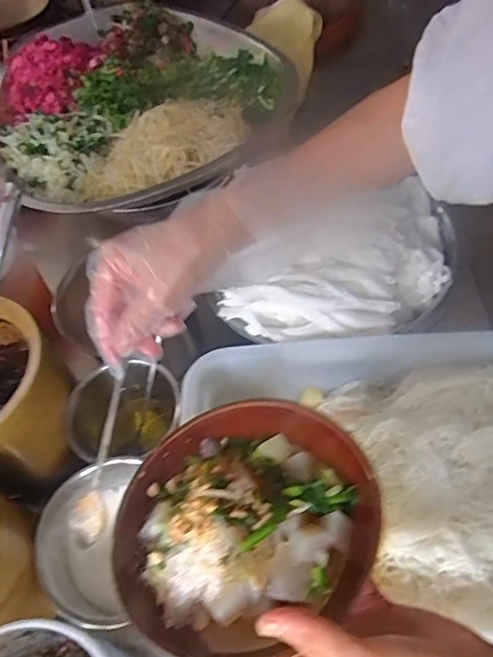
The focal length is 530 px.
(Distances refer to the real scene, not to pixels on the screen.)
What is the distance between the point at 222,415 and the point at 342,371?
6.65 inches

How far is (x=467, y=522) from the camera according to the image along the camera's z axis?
44.2cm

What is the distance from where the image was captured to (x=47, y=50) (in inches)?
29.83

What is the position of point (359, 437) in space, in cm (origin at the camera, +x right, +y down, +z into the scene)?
(11.0, 10.6, 52.2)

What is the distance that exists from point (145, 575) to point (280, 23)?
0.950m

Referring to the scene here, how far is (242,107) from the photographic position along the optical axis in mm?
687

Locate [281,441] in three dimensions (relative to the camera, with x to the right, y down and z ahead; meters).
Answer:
(0.027, 0.087, 0.411)

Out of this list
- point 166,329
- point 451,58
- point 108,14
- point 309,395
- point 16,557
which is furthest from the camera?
point 108,14

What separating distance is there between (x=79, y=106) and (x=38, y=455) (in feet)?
1.546

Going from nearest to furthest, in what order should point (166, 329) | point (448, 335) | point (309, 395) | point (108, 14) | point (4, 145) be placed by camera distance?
point (166, 329), point (448, 335), point (309, 395), point (4, 145), point (108, 14)

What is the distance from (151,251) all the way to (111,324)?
66 mm

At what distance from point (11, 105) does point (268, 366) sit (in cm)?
54.1

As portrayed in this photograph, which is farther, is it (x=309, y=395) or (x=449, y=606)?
(x=309, y=395)

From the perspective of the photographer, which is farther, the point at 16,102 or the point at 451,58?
the point at 16,102

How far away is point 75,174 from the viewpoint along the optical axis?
2.168 ft

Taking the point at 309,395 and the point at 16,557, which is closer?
the point at 16,557

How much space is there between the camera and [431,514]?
445 mm

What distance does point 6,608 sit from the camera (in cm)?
43.7

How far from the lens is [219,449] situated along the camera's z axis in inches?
16.79

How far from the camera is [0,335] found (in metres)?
0.586

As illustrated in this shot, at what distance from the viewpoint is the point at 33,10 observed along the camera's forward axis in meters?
1.075

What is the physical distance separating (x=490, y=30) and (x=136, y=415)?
1.567 ft

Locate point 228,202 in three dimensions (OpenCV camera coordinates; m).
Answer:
(-0.012, -0.088, 0.373)
